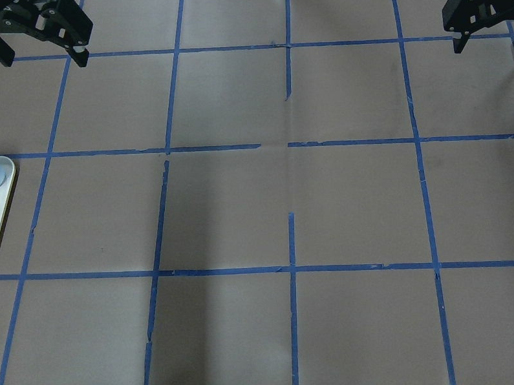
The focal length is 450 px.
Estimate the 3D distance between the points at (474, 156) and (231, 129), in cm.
47.0
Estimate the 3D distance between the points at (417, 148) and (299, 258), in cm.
30.7
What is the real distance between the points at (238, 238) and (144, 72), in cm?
42.9
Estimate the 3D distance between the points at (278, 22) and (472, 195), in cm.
54.3
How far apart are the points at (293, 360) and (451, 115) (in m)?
0.543
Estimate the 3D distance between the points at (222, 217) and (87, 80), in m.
0.443
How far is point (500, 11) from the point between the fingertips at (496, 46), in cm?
8.5
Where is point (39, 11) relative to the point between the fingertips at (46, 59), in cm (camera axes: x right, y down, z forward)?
4.1, -2.7, -9.3
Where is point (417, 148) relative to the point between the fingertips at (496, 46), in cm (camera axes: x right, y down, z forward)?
0.5, 12.0, 32.6
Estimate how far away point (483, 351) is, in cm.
71.8
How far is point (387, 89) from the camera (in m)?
0.923
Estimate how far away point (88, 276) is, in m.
0.799
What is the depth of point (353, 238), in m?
0.801
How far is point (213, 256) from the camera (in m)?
0.800
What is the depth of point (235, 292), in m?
0.773
